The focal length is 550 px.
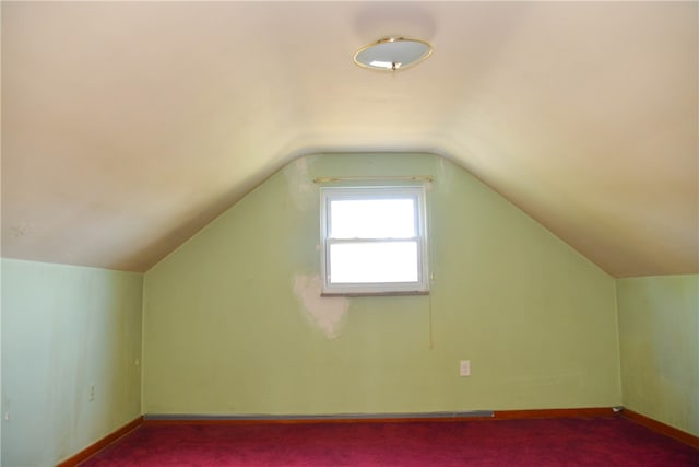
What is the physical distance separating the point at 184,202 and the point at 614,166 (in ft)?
8.05

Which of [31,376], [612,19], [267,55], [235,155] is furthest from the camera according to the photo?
[235,155]

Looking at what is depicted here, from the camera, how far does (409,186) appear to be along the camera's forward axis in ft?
14.6

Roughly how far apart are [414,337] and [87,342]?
2286 millimetres

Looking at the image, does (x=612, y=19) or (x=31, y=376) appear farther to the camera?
(x=31, y=376)

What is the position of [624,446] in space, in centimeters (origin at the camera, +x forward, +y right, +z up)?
(346, 172, -133)

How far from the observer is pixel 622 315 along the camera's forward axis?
14.0 feet

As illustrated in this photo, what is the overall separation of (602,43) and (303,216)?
112 inches

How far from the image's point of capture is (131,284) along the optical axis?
4074 mm

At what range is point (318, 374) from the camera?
14.0 feet

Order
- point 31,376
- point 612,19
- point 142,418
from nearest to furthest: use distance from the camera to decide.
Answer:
point 612,19 < point 31,376 < point 142,418

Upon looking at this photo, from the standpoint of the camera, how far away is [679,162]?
7.59ft

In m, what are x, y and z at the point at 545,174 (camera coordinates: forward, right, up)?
(3.37, 1.19, 0.36)

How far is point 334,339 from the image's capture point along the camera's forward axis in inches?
168

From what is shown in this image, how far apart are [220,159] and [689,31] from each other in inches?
92.9

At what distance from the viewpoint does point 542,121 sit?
8.87 ft

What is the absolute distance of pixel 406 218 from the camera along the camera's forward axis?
4469 mm

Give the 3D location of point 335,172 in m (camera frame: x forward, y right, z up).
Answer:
(4.44, -0.11, 0.49)

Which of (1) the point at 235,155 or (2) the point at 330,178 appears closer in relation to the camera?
(1) the point at 235,155

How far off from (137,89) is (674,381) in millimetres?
3633

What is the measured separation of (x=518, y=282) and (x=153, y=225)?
2.74 metres

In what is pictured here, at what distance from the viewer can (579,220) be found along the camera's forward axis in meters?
3.72
